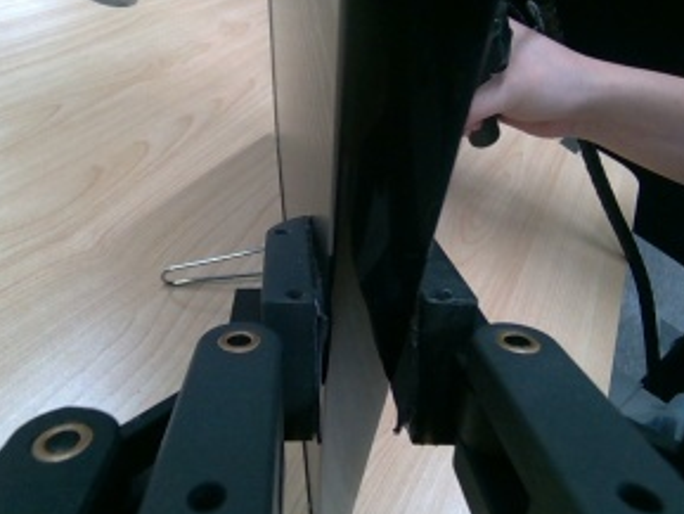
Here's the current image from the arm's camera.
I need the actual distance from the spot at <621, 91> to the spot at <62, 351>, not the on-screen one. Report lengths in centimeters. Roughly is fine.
37 cm.
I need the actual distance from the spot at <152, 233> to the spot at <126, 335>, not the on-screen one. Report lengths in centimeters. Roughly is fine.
7 cm.
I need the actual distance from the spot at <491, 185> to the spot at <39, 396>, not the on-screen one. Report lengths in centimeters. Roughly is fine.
38 cm.
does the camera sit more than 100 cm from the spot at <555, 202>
No.
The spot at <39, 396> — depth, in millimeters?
221 mm.
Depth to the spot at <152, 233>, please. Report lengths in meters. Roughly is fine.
0.30 m.
